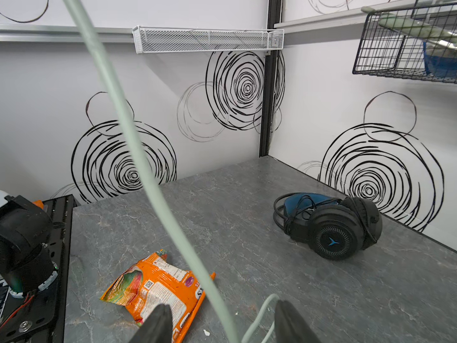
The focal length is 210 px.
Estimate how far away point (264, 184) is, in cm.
69.3
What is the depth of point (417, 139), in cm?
50.0
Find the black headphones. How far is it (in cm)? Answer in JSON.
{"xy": [338, 226], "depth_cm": 38.7}
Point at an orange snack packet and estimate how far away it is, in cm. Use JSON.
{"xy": [154, 283], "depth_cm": 33.5}
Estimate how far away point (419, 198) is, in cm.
51.7
